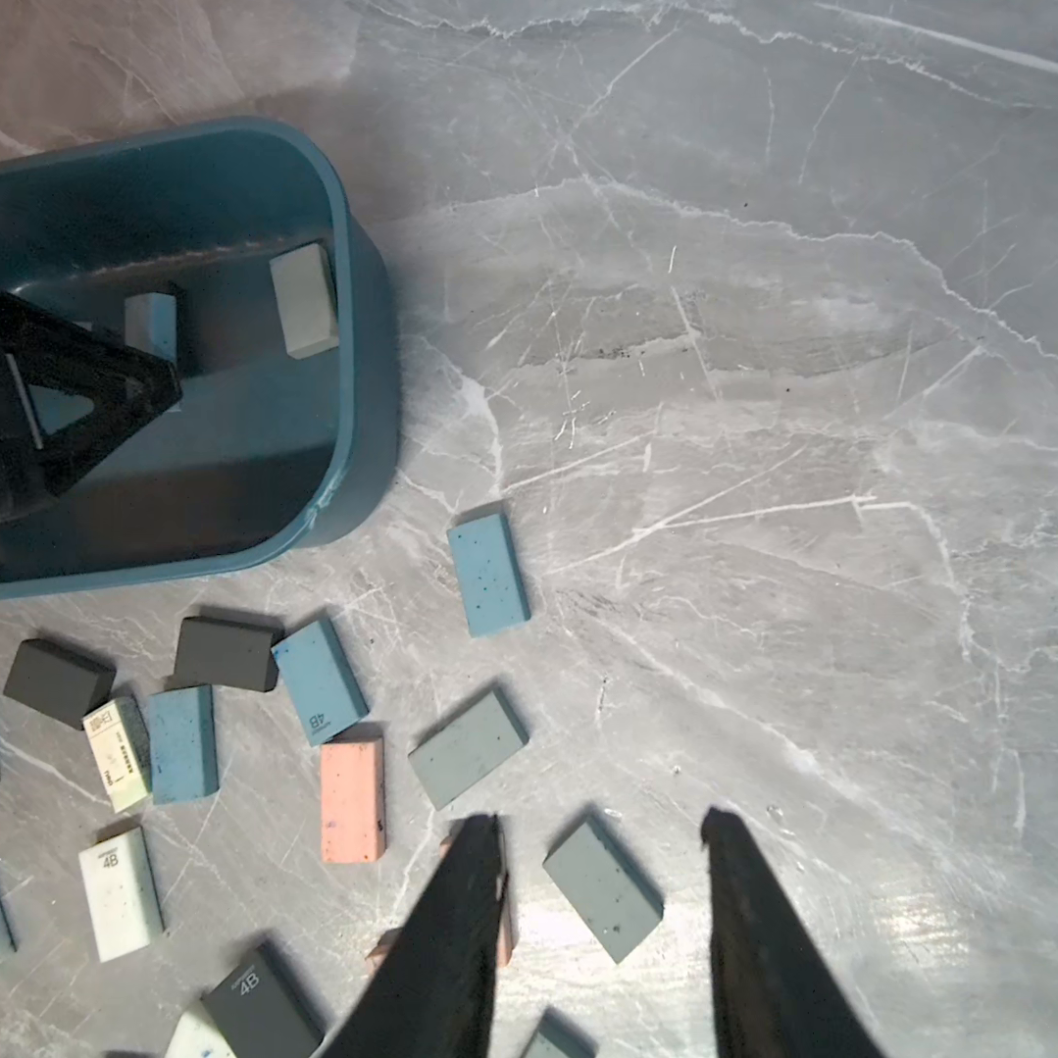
If a cover slid in from the right edge of the image, would the grey eraser near (595, 875) be hidden after or before the pink eraser near (353, 761)?
=> before
Tap the grey eraser near (595, 875) on its right side, camera view. Does the grey eraser near (595, 875) end up closer or farther, relative to the pink eraser near (353, 761)?
=> closer
Working leftmost-first in the camera view, which should be grasped before the other, the pale gray eraser near (301, 271) or the light blue eraser near (478, 540)?
=> the pale gray eraser
Starting at the light blue eraser near (478, 540) and applying the offset to the pale gray eraser near (301, 271) twice, on which side of the pale gray eraser near (301, 271) do you land, right or left?
=> left
